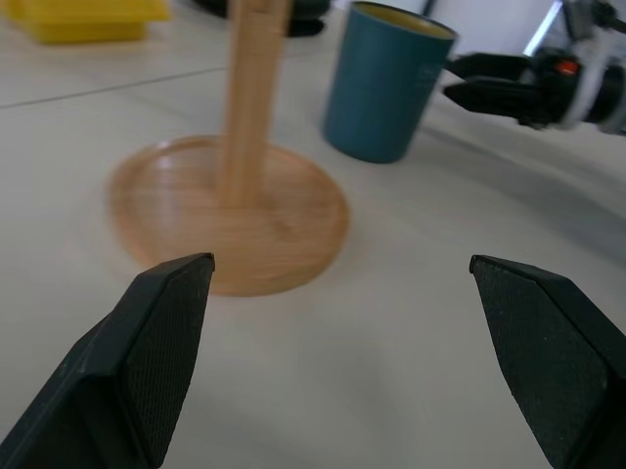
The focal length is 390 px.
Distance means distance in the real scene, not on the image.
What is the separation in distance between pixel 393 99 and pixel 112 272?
211mm

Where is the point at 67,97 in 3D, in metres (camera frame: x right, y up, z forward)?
(-0.181, 0.103, 0.281)

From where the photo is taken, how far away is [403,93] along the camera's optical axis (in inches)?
10.61

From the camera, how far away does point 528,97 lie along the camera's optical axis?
305 millimetres

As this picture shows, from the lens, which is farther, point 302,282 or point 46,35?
point 46,35

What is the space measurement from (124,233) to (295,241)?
0.084 meters

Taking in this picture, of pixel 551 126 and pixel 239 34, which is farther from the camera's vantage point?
pixel 551 126

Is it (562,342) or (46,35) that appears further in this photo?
(46,35)

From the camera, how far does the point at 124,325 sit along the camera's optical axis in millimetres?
64

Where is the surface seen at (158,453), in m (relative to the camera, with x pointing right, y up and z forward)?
(-0.028, -0.039, 0.068)

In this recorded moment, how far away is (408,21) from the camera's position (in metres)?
0.282

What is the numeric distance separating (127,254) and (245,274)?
5.9cm

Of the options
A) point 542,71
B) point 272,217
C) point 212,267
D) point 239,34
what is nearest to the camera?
point 212,267

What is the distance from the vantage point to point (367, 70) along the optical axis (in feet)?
0.865

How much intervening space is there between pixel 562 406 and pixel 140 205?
0.625 ft

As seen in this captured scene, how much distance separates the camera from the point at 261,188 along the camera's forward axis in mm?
215

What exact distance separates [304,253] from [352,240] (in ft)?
0.172

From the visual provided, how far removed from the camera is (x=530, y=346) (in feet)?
0.249

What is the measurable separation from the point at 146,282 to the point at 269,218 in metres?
0.141

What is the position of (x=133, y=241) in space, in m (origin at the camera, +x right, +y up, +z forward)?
(-0.084, -0.003, 0.180)

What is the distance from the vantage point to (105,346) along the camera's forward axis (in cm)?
6.0

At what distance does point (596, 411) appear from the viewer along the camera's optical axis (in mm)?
60

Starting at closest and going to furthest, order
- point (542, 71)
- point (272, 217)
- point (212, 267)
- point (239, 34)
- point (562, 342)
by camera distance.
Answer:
point (562, 342) < point (212, 267) < point (239, 34) < point (272, 217) < point (542, 71)
